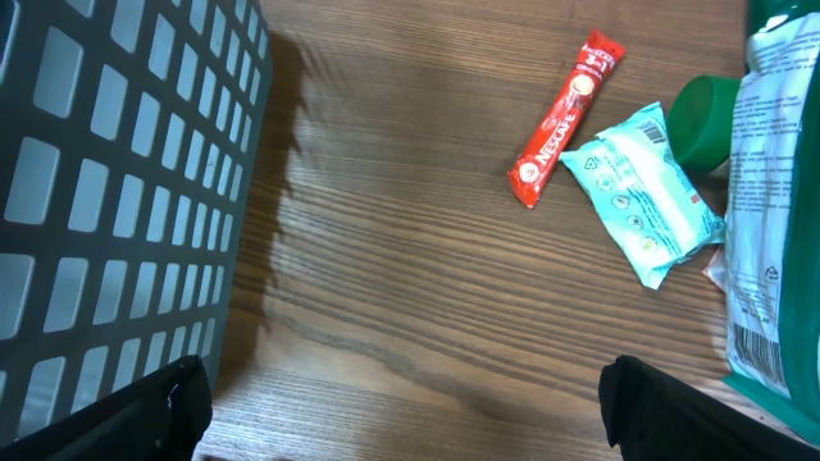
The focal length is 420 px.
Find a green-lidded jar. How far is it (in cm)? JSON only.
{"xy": [698, 119], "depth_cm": 27.6}
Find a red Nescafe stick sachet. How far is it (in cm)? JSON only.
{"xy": [602, 53], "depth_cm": 33.3}
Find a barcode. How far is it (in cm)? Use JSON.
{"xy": [647, 127], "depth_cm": 30.3}
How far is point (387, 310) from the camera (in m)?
0.329
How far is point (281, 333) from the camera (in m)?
0.331
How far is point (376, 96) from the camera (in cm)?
35.1
